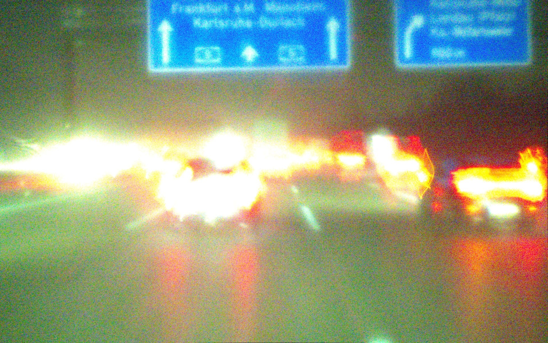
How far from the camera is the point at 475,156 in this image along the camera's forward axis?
44.0 m

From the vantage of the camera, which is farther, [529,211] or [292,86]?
[292,86]

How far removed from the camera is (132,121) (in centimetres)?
4387

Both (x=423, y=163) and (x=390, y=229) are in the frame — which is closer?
(x=390, y=229)

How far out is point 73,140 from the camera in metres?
44.1

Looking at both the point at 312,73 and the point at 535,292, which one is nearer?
the point at 535,292

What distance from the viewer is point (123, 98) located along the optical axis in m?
43.8

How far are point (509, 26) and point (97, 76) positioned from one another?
18491 millimetres

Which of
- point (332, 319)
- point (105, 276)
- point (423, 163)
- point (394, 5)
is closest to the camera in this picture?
point (332, 319)

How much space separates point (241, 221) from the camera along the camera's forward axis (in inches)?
638

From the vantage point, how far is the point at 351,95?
144 ft

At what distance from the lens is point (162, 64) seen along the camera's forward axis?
43.8 meters

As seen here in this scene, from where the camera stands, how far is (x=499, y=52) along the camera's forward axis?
143ft

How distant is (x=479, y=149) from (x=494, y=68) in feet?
12.0

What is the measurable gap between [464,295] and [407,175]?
33633 mm

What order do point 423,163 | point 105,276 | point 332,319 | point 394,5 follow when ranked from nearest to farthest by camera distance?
point 332,319 → point 105,276 → point 394,5 → point 423,163

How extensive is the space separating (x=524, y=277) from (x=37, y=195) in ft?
68.3

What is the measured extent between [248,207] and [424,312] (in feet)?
23.2

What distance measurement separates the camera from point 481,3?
143ft

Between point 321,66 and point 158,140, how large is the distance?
8.04 m

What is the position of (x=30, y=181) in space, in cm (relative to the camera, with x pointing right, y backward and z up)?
(-749, -3030, -43)

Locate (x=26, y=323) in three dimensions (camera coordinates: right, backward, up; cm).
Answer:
(-219, -871, -137)

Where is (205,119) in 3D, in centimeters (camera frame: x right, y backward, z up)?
(-299, -4397, 218)
